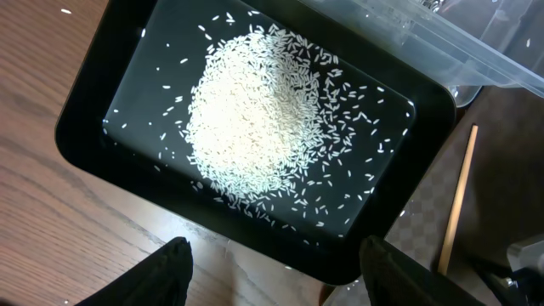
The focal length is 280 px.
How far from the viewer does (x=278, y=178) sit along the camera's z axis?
26.0 centimetres

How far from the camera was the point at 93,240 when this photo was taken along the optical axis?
0.868ft

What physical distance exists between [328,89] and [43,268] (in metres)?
0.323

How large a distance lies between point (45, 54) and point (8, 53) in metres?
0.030

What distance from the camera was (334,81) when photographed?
0.814 feet

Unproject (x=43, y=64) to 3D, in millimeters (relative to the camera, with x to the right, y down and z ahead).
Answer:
(-200, -78, 237)

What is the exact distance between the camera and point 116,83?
0.779 feet

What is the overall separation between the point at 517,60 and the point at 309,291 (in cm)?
29.9

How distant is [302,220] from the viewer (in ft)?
0.882

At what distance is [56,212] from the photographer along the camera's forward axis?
10.17 inches

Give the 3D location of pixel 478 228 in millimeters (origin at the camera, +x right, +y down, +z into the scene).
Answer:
(210, 76, 280)

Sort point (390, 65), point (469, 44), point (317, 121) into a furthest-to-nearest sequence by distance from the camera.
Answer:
point (317, 121), point (390, 65), point (469, 44)

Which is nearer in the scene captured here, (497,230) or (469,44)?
(469,44)

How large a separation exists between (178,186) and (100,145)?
0.077 metres

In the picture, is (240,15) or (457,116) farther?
(457,116)

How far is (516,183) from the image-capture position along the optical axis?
27.4 cm

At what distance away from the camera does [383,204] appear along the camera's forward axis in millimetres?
255

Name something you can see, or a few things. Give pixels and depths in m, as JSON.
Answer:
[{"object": "black tray", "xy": [85, 127], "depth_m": 0.228}]
